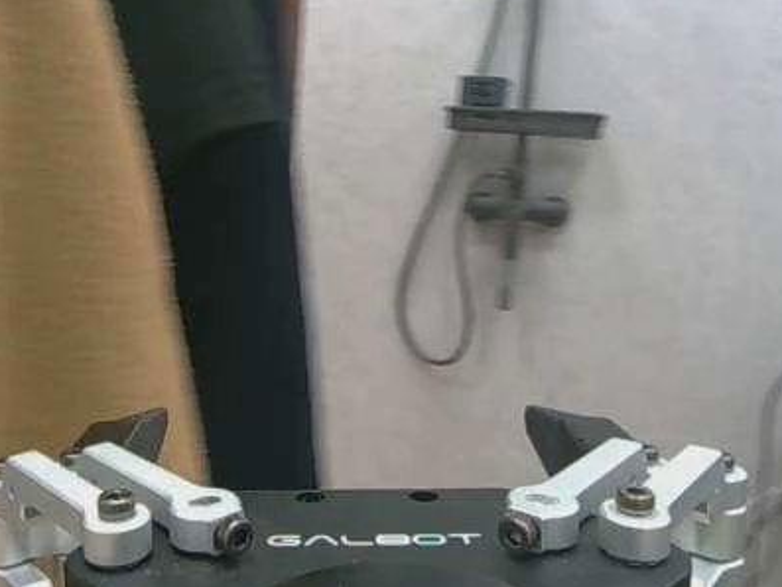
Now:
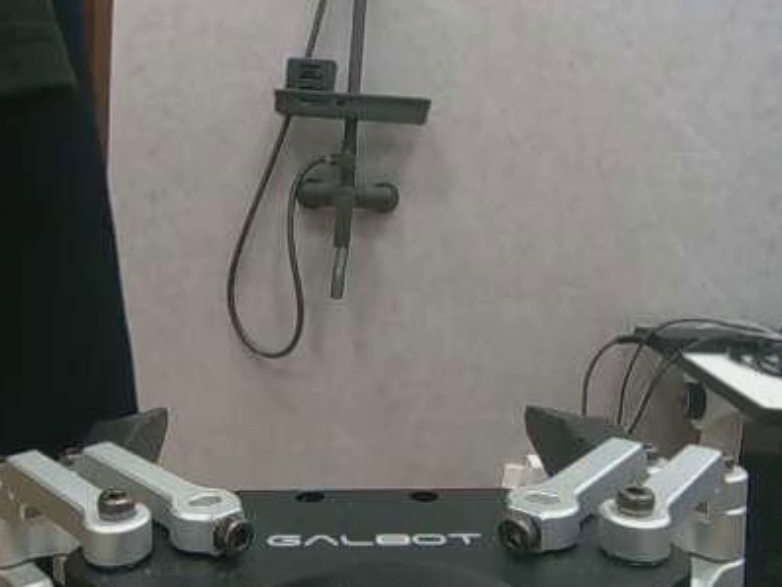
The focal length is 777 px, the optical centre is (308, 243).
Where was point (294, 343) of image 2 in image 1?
[461, 352]
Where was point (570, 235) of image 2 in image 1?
[755, 253]
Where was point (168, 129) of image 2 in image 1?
[345, 144]
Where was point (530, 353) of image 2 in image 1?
[709, 374]
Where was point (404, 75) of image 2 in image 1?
[579, 90]
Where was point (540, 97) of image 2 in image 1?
[725, 110]
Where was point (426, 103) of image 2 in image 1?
[599, 118]
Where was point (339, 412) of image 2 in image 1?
[505, 422]
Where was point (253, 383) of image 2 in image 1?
[420, 388]
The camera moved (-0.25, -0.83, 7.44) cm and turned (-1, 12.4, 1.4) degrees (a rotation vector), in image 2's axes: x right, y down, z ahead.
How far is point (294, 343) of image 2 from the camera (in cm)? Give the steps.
In image 1: (461, 352)
Lens distortion: small
Without the rotation = (461, 352) rotated by (1, -12.4, -1.4) degrees = (293, 335)
Disparity in y = 335 - 343 = -8 px, too small to triangulate
Depth by eye ≈ 150.5 cm
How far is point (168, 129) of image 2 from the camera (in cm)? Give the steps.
In image 1: (345, 144)
Lens distortion: small
Without the rotation = (345, 144) rotated by (1, -12.4, -1.4) degrees = (173, 130)
Disparity in x = 173 - 168 = 5 px, too small to triangulate
Depth by eye ≈ 153.3 cm
